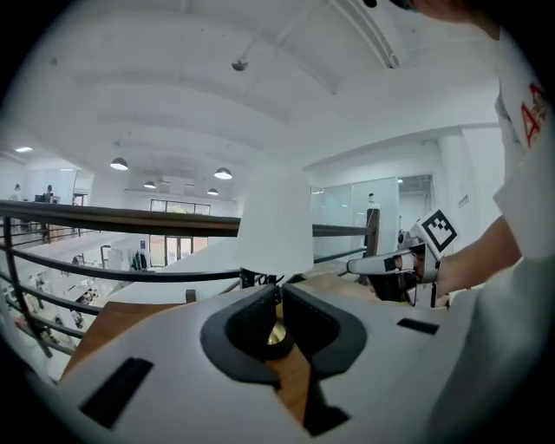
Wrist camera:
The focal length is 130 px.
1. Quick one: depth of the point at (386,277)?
16.1 centimetres
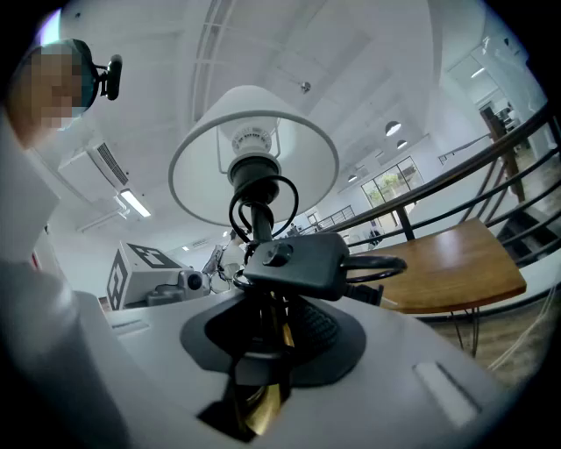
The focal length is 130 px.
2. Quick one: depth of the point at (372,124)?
350.1 centimetres
